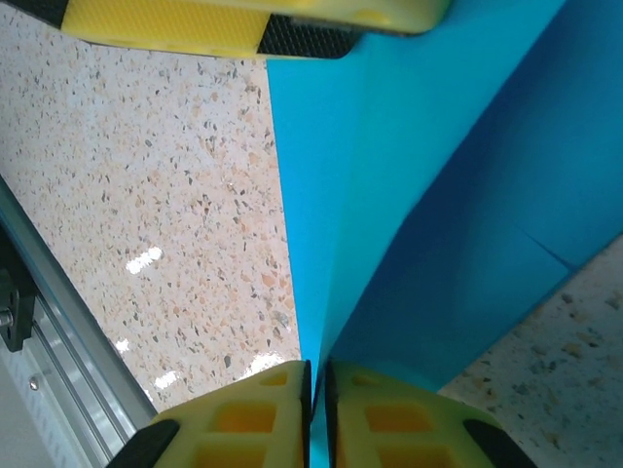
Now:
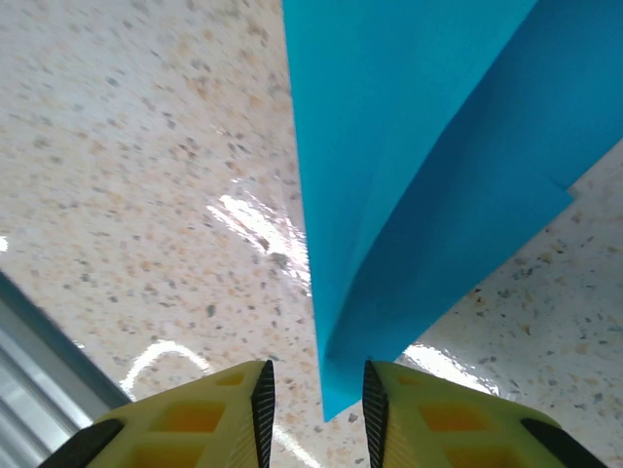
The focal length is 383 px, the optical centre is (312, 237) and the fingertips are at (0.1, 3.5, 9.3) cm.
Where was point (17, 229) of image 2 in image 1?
[92, 269]
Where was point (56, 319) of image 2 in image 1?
[119, 350]
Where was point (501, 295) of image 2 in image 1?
[517, 391]
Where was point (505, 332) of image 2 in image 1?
[525, 439]
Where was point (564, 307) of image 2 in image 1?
[604, 420]
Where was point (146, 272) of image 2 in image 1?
[177, 317]
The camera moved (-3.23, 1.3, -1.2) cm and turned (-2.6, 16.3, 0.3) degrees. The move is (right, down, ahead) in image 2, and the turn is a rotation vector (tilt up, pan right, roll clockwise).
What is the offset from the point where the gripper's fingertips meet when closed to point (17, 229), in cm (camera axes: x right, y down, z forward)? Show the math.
Same point in image 1: (92, 269)
Lens distortion: small
Without the rotation = (92, 269) rotated by (2.6, -16.3, -0.3) degrees = (-86, 259)
Shift in x = -86 - 17 = -103 px
Pixels from centre = -86 - 312 = -398 px
Depth = (focal length * move right - pixels from centre * move ahead) / shift = (383 * (-3.23) - (-398) * (-1.2)) / (-103) = (-1237.09 - 477.6) / (-103) = -1714.69 / (-103) = 16.6 cm
Right of the camera ~ -13.0 cm
Down from the camera ~ -0.4 cm
Offset = (right, down, depth) - fingertips = (-13.0, -0.4, 16.6) - (0.1, 3.5, 9.3) = (-13.1, -3.9, 7.3) cm
Is that point where the fingertips would close? no
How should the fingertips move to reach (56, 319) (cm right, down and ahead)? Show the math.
Same point in image 1: (119, 350)
Lens distortion: small
Without the rotation = (119, 350) rotated by (2.6, -16.3, -0.3) degrees = (-40, 355)
Shift in x = -40 - 56 = -96 px
Pixels from centre = -40 - 312 = -352 px
Depth = (focal length * move right - pixels from centre * move ahead) / shift = (383 * (-3.23) - (-352) * (-1.2)) / (-96) = (-1237.09 - 422.4) / (-96) = -1659.49 / (-96) = 17.3 cm
Right of the camera = (x - centre x) * depth / focal length = (56 - 312) * 17.3 / 383 = -11.6 cm
Down from the camera = (y - centre y) * depth / focal length = (319 - 237) * 17.3 / 383 = 3.7 cm
Offset = (right, down, depth) - fingertips = (-11.6, 3.7, 17.3) - (0.1, 3.5, 9.3) = (-11.7, 0.2, 8.0) cm
Is that point where the fingertips would close? no
